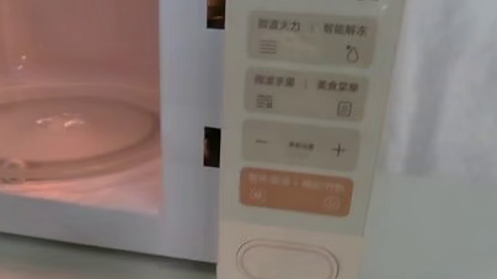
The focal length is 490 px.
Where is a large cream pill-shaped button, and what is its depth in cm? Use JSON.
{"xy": [288, 266], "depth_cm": 27.5}
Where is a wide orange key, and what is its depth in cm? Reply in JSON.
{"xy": [297, 194], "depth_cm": 25.6}
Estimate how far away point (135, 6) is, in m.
0.538
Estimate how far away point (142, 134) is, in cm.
42.0
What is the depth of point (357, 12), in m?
0.214
